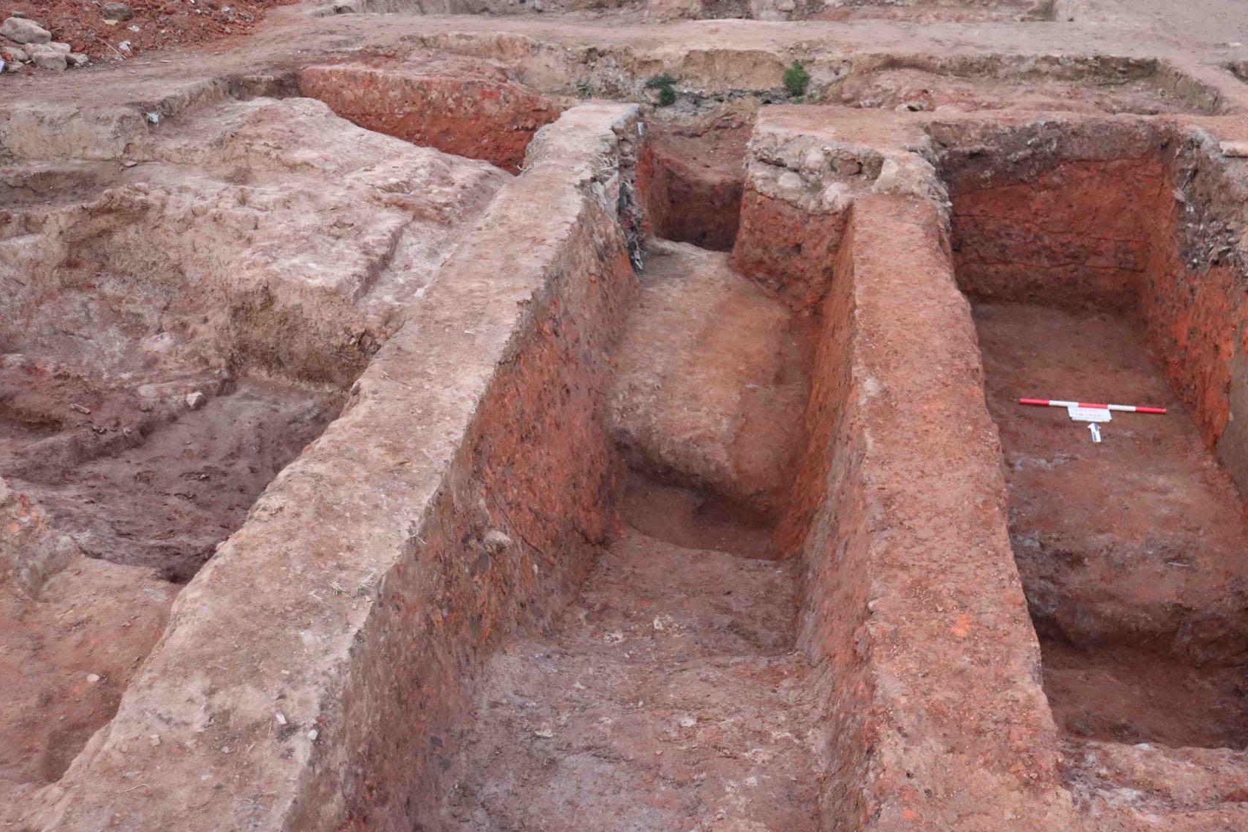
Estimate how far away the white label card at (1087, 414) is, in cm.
443.4
